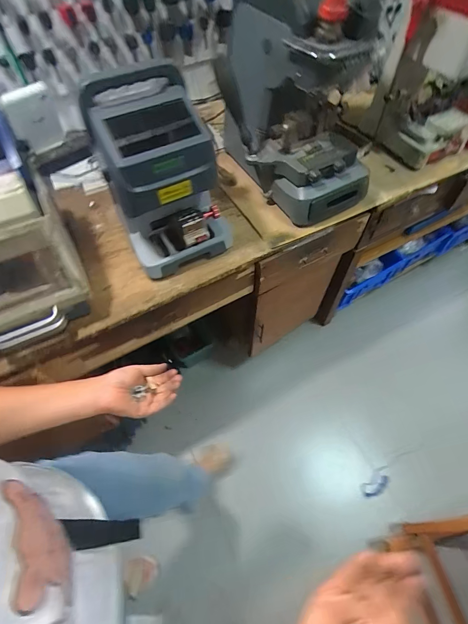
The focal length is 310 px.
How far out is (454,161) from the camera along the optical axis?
3.034ft

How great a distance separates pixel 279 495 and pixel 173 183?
111.4cm

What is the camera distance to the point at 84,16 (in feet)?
2.528

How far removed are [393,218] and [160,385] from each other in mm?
893

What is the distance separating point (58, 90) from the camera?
89.8 centimetres

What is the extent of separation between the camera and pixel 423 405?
1336 millimetres

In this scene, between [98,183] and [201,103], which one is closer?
[98,183]

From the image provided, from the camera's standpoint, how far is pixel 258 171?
30.29 inches

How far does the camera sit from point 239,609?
98.2cm

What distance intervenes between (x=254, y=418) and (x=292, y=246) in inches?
32.01

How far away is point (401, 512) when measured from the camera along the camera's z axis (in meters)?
1.045

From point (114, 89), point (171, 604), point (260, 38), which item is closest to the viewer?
point (114, 89)

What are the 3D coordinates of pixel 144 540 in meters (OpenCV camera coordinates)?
(-0.308, 0.790, 1.075)

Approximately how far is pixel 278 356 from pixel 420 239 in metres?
0.817

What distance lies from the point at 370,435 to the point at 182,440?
0.759 m

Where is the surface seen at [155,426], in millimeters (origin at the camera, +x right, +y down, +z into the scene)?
(-309, 451, 1227)

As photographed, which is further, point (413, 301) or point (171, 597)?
point (413, 301)

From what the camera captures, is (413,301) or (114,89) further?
(413,301)

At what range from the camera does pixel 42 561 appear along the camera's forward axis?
0.746 ft

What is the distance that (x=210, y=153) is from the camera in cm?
57.3

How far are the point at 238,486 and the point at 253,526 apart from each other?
13.7cm

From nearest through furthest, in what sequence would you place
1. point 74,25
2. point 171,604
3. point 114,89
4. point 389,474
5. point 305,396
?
point 114,89 < point 74,25 < point 171,604 < point 389,474 < point 305,396

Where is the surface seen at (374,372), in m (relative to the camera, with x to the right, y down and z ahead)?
(0.624, 0.271, 1.384)
